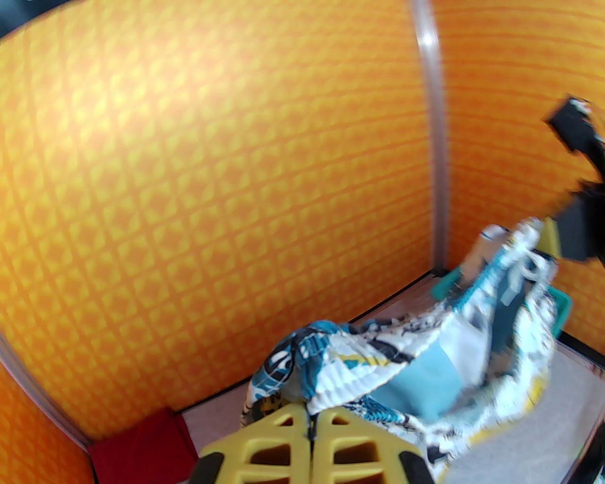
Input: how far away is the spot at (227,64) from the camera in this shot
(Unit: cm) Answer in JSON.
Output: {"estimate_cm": 47.1}
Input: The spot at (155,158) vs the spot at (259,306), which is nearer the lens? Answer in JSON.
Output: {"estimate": "spot at (155,158)"}
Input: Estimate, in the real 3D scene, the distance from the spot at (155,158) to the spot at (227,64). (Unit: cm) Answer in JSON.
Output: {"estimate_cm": 20.8}
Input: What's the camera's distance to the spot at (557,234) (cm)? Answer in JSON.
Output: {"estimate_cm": 20.0}
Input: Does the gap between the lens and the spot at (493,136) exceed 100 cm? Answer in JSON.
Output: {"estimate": false}
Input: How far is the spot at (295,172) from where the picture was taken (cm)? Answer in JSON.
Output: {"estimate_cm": 62.3}
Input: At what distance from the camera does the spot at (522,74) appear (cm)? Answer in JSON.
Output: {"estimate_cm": 46.9}
